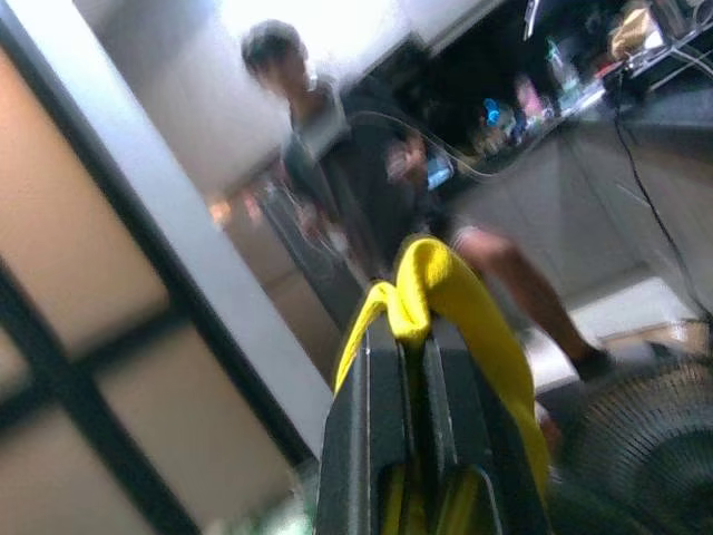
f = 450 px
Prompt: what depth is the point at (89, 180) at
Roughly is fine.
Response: Approximately 41 inches.

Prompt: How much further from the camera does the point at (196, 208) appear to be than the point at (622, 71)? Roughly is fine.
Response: Estimated 17 inches.

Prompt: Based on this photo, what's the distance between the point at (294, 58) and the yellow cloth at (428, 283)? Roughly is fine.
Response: Roughly 51 inches.

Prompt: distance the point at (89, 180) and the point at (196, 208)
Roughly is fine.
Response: Just about 10 inches.

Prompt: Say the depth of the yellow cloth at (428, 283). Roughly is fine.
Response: About 4 inches from the camera.

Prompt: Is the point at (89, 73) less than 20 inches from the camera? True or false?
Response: False

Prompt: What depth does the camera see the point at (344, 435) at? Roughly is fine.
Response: About 3 inches from the camera.

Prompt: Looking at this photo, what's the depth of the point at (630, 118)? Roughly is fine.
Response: I'd estimate 29 inches.

